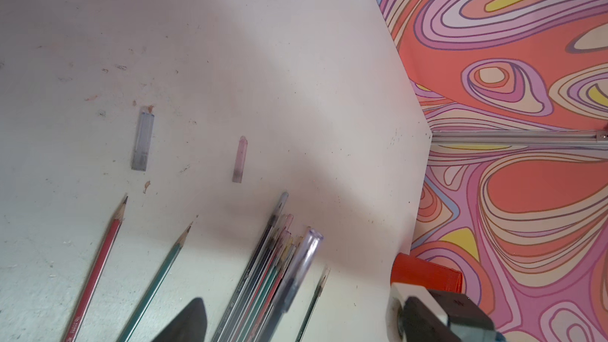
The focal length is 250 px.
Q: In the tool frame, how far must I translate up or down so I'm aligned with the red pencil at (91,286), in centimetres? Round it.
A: down by 8 cm
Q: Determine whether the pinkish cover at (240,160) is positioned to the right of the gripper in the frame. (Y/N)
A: N
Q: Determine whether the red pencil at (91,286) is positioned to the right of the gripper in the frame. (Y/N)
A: N
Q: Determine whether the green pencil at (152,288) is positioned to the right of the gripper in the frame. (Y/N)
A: N
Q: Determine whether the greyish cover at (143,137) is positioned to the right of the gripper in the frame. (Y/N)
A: N
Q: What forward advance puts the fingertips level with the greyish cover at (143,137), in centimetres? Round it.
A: 14 cm
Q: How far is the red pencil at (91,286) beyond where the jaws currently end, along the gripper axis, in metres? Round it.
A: 0.07 m
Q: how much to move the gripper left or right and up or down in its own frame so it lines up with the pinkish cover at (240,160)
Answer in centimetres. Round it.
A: left by 7 cm, down by 3 cm
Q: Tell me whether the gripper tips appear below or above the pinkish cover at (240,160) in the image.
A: below
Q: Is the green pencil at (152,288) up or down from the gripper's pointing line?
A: down
